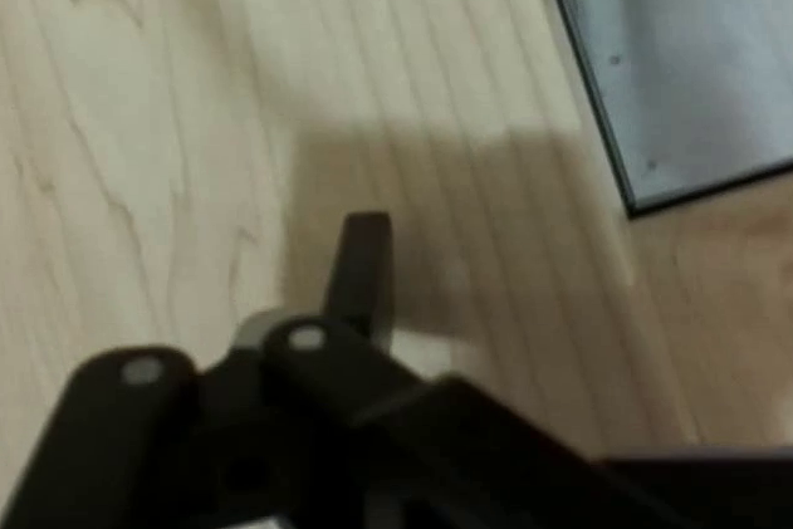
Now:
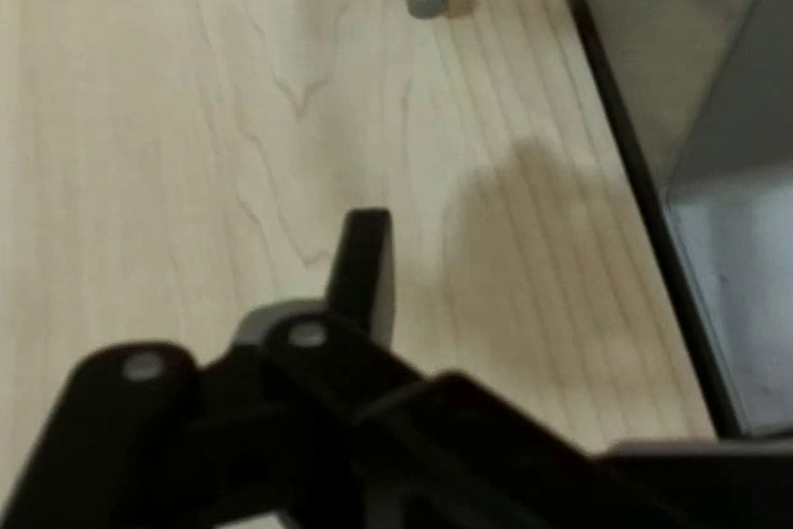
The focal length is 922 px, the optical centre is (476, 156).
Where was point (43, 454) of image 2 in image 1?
on the gripper
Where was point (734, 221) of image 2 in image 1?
out of view
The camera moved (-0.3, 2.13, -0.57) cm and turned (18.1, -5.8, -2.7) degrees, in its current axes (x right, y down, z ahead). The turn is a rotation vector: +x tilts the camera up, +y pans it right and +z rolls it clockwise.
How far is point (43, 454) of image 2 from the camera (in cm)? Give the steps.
Same point in image 1: it moves with the camera, so can't triangulate
Estimated depth: about 9.2 cm
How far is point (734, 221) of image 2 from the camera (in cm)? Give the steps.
Same point in image 1: out of view, so can't triangulate
Estimated depth: about 24.9 cm
